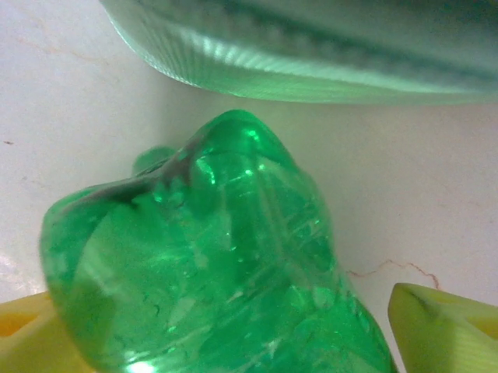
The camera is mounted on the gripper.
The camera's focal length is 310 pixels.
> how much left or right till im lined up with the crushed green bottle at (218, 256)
0.007 metres to the left.
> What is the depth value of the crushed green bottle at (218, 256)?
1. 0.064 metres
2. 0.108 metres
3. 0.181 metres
1
